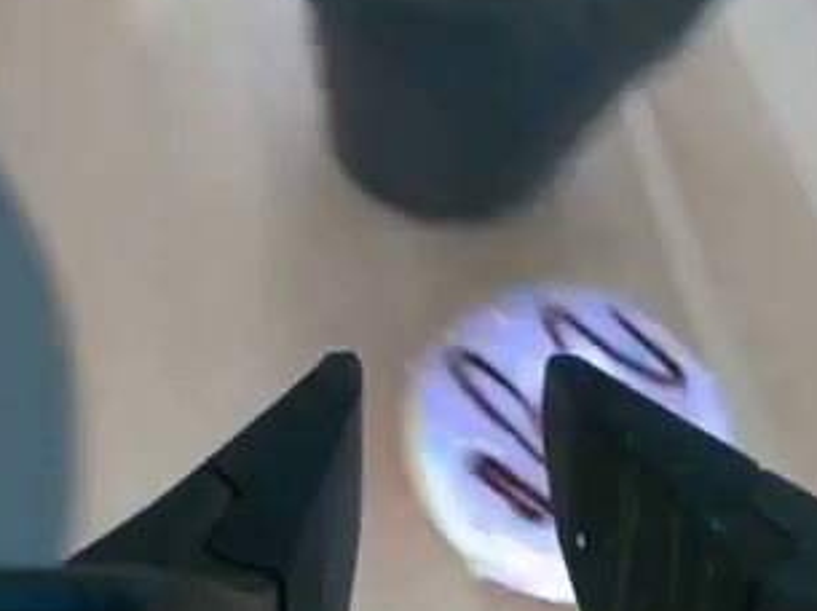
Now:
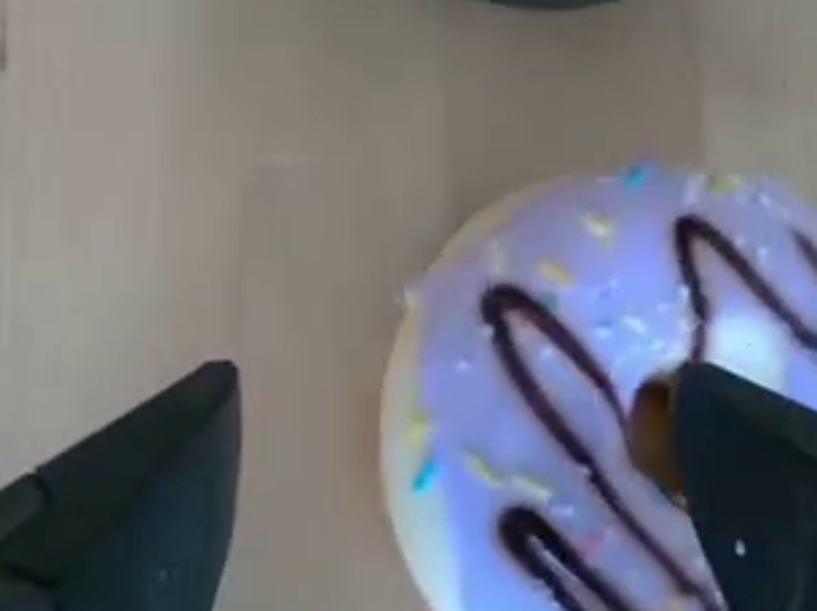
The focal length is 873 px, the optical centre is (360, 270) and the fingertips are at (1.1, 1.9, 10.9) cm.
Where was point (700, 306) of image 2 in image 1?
[563, 350]
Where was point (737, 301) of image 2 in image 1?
[580, 342]
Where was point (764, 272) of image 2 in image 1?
[592, 328]
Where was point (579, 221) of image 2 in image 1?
[496, 316]
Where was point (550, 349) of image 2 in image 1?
[489, 380]
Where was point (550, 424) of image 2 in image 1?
[492, 415]
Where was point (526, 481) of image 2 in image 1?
[481, 439]
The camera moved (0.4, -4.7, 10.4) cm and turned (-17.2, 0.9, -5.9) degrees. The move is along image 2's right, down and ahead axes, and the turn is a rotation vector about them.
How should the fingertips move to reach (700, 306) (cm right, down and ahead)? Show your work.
Same point in image 1: (563, 350)
Lens distortion: small
With the camera's turn undone = (563, 350) rotated by (17.2, -0.9, 5.9) degrees = (556, 106)
Shift in y = 106 - 306 = -200 px
Pixels from centre = 106 - 270 = -164 px
Depth = (focal length · move down - pixels from centre · move ahead) / shift = (873 · (-4.7) - (-164) · 10.4) / (-200) = (-4103.1 - (-1705.6)) / (-200) = -2397.5 / (-200) = 12.0 cm
Right of the camera = (x - centre x) · depth / focal length = (700 - 360) · 12.0 / 873 = 4.7 cm
Down from the camera = (y - centre y) · depth / focal length = (306 - 270) · 12.0 / 873 = 0.5 cm
From the fingertips = (right, down, depth) - fingertips = (4.7, 0.5, 12.0) - (1.1, 1.9, 10.9) = (3.6, -1.4, 1.1) cm
Between the fingers? maybe
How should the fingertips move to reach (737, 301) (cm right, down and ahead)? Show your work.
Same point in image 1: (580, 342)
Lens distortion: small
With the camera's turn undone = (580, 342) rotated by (17.2, -0.9, 5.9) degrees = (574, 100)
Shift in y = 100 - 301 = -201 px
Pixels from centre = 100 - 270 = -170 px
Depth = (focal length · move down - pixels from centre · move ahead) / shift = (873 · (-4.7) - (-170) · 10.4) / (-201) = (-4103.1 - (-1768)) / (-201) = -2335.1 / (-201) = 11.6 cm
Right of the camera = (x - centre x) · depth / focal length = (737 - 360) · 11.6 / 873 = 5.0 cm
Down from the camera = (y - centre y) · depth / focal length = (301 - 270) · 11.6 / 873 = 0.4 cm
From the fingertips = (right, down, depth) - fingertips = (5.0, 0.4, 11.6) - (1.1, 1.9, 10.9) = (3.9, -1.5, 0.7) cm
Between the fingers? maybe
